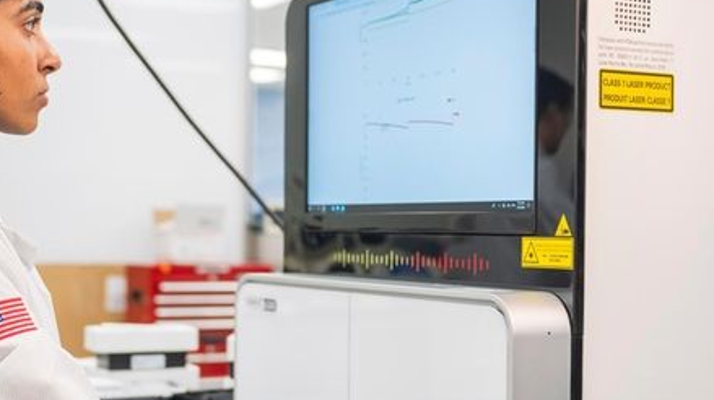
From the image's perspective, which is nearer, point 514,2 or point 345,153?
point 514,2

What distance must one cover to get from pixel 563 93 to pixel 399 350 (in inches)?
11.6

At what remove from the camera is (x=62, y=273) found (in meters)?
4.20

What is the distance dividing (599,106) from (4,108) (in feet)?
1.70

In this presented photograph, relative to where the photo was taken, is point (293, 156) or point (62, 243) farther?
point (62, 243)

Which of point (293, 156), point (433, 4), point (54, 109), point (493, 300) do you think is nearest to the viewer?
point (493, 300)

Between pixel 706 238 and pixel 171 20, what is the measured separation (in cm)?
386

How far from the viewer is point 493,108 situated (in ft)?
3.51

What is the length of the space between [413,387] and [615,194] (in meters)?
0.26

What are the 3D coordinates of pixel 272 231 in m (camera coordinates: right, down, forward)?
(-0.36, 0.14, 4.73)

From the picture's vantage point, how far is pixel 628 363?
987 mm

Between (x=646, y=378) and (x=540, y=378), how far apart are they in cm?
12

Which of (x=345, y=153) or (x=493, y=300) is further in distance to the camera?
(x=345, y=153)

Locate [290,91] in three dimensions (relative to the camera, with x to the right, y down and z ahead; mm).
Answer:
(-84, -136, 1389)

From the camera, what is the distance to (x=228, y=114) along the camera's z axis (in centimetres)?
476

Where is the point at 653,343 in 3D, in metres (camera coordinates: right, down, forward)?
(0.27, 0.13, 1.00)

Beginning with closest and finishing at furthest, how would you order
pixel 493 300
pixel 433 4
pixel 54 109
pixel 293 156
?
pixel 493 300 < pixel 433 4 < pixel 293 156 < pixel 54 109

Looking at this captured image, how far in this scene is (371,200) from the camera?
1.24 meters

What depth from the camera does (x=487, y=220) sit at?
1070 millimetres

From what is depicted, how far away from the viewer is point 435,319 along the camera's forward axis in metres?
1.02

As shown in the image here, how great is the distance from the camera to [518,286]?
1028mm

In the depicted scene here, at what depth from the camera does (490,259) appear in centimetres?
107

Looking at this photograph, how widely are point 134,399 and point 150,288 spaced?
7.72ft
